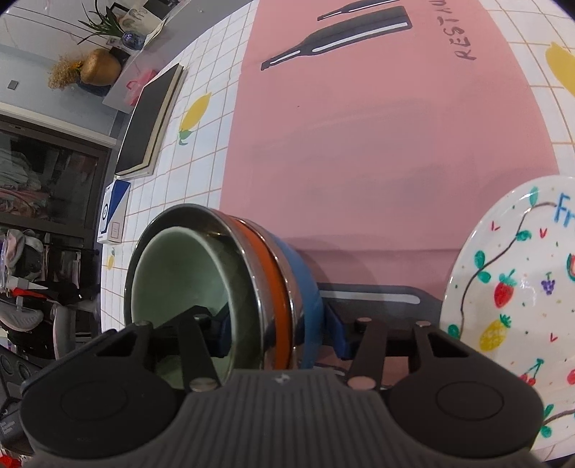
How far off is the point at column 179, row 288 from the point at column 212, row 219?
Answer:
2.4 inches
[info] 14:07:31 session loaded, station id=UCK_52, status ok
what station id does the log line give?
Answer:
the station id is UCK_52.
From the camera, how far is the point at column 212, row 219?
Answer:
4.5 inches
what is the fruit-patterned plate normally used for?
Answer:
it's normally used for serving or eating food.
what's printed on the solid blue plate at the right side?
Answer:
the plate isn't solid blue, it's white with small colorful fruit and leaf designs on it.
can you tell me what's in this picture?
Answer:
a black gripper is at a stack of nested bowls on a table with a pink placemat, with a fruit-patterned white plate on the right and some household items in the background.
